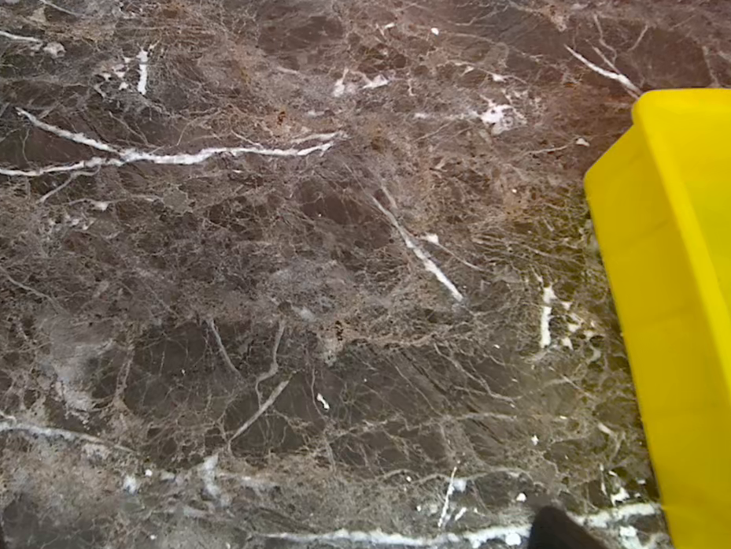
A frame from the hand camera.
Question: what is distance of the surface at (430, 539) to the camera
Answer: 302 mm

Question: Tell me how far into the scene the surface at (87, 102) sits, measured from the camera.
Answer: 340 mm

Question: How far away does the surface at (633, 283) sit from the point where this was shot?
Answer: 351 mm

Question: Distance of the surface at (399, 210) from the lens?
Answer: 362 mm

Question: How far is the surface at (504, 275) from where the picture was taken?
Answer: 363 mm

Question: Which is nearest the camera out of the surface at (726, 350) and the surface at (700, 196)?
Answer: the surface at (726, 350)

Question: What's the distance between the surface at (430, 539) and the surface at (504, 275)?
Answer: 155 mm

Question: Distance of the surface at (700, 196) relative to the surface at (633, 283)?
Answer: 107 mm

